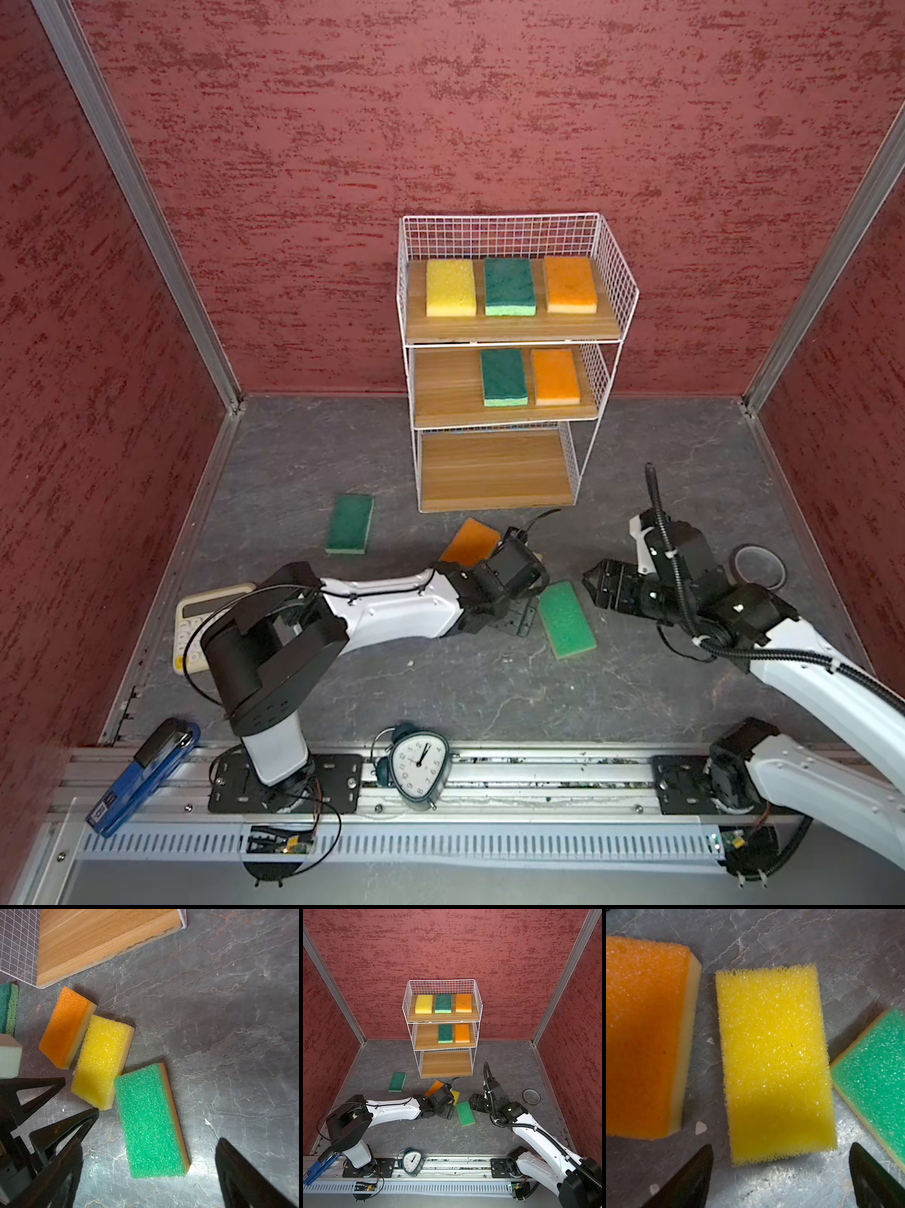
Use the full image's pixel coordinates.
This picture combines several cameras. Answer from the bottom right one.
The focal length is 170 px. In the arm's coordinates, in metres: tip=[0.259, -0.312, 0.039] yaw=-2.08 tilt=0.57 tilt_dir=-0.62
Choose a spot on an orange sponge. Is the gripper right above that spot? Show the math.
Orange sponge: pixel (621, 1038)
Spot straight below the gripper: (778, 1146)
Gap right in the picture ~ -0.096 m
Gap up in the picture ~ 0.062 m
Picture right, in the arm's axes = (cos(yaw), sin(yaw)) = (cos(-2.08), sin(-2.08)) = (-0.487, -0.873)
Picture up, in the arm's axes = (-sin(yaw), cos(yaw)) = (0.873, -0.487)
Move = gap right * picture right + gap up * picture up = -0.096 * (-0.487, -0.873) + 0.062 * (0.873, -0.487) = (0.101, 0.054) m
New position = tip + move = (0.259, -0.312) + (0.101, 0.054) = (0.360, -0.258) m
Length of the move = sqrt(0.101**2 + 0.054**2) = 0.115 m
Lined up (within 0.02 m)? 0.115 >= 0.02, so no
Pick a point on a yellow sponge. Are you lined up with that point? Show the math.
Yellow sponge: pixel (777, 1064)
Spot straight below the gripper: (778, 1146)
Gap right in the picture ~ -0.001 m
Gap up in the picture ~ 0.047 m
Picture right, in the arm's axes = (cos(yaw), sin(yaw)) = (cos(-2.08), sin(-2.08)) = (-0.487, -0.873)
Picture up, in the arm's axes = (-sin(yaw), cos(yaw)) = (0.873, -0.487)
Move = gap right * picture right + gap up * picture up = -0.001 * (-0.487, -0.873) + 0.047 * (0.873, -0.487) = (0.042, -0.022) m
New position = tip + move = (0.259, -0.312) + (0.042, -0.022) = (0.301, -0.334) m
Length of the move = sqrt(0.042**2 + (-0.022)**2) = 0.047 m
Lined up (within 0.02 m)? 0.047 >= 0.02, so no
